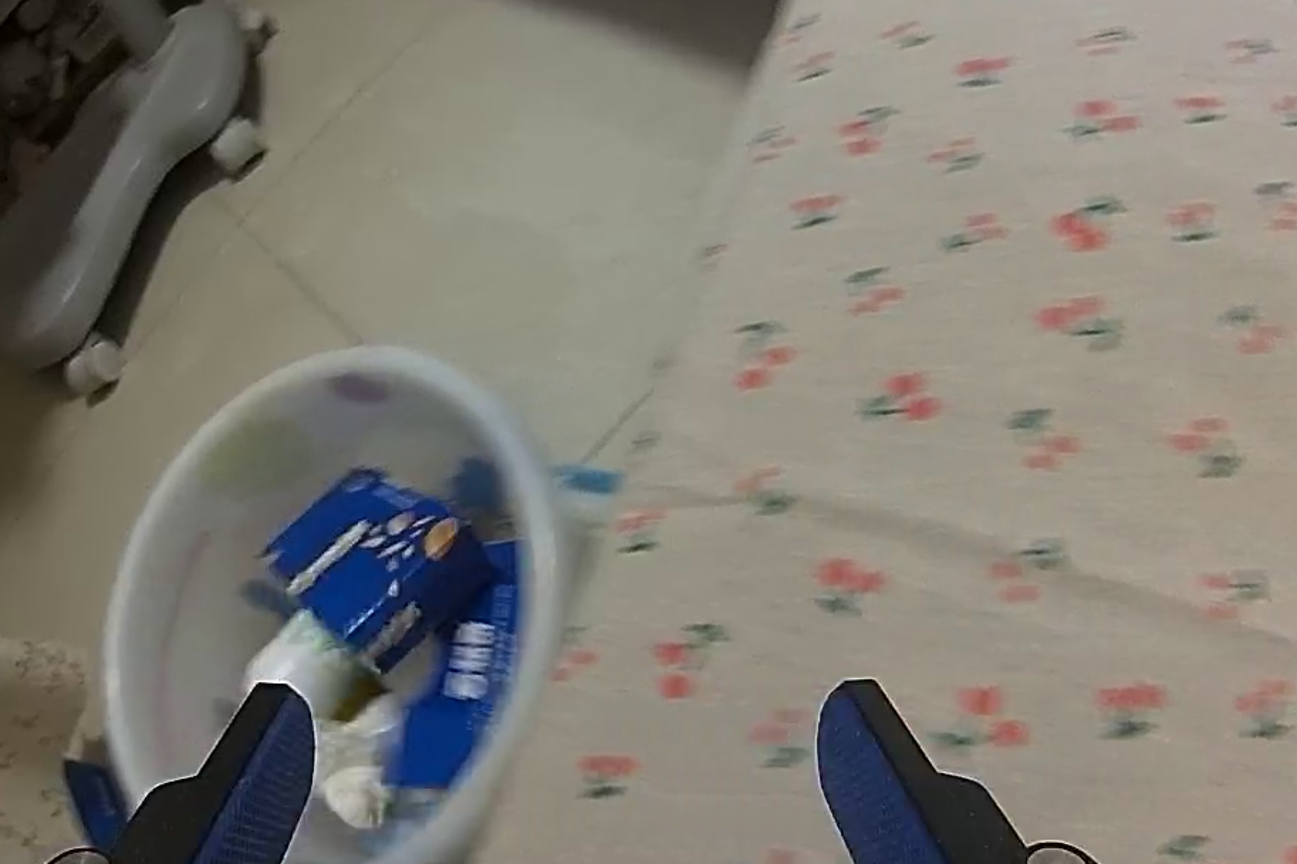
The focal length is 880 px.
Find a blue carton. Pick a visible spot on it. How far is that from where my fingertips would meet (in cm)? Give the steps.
Where the fingertips would meet: at (577, 711), depth ≈ 12.9 cm
Blue carton: at (377, 557), depth ≈ 30.0 cm
Forward = object depth - fingertip depth = 30.0 - 12.9 = 17.1 cm
Right of the fingertips ≈ -6.8 cm
Down from the fingertips ≈ -0.6 cm
Straight-line distance = √(forward² + right² + down²) = √(17.1² + (-6.8)² + (-0.6)²) = 18.4 cm
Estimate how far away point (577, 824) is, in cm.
19.2
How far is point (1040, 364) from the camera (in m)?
0.176
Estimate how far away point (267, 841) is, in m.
0.094
